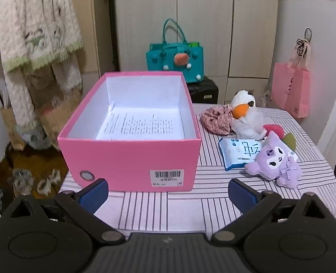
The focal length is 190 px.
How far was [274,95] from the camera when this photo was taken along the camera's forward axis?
108.3cm

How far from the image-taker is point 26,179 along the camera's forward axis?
1045mm

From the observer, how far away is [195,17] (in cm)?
98.2

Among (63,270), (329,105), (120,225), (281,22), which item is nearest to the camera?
(63,270)

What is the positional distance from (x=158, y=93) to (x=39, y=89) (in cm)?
119.2

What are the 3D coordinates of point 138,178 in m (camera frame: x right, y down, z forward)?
(-0.045, 0.063, 0.287)

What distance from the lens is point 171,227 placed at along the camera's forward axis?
0.259m

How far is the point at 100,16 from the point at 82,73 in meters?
0.427

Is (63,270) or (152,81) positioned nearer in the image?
(63,270)

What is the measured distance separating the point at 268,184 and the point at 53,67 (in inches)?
49.80

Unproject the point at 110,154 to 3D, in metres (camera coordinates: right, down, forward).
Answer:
(-0.080, 0.025, 0.258)

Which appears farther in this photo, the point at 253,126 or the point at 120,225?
the point at 253,126

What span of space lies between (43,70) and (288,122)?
56.34 inches

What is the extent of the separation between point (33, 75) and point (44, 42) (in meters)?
0.515

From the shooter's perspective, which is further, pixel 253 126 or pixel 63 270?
pixel 253 126

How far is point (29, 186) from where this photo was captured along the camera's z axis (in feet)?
3.400

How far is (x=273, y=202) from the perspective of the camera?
8.3 centimetres

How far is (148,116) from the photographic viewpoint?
0.503 meters

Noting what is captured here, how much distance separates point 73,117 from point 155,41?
920 mm

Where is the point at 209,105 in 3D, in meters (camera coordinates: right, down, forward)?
(0.126, -0.092, 0.567)

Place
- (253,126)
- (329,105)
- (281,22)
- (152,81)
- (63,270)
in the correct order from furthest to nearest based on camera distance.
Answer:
(281,22)
(329,105)
(152,81)
(253,126)
(63,270)

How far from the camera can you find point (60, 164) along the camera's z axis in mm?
1266

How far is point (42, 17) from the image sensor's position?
0.669 m
